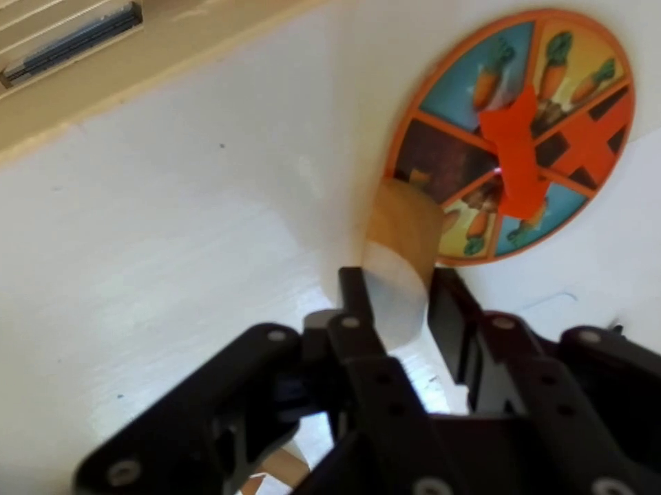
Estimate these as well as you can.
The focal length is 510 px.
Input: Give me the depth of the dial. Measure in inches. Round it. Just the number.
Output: 7
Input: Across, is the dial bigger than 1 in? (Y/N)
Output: Y
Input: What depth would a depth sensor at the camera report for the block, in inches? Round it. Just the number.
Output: 7
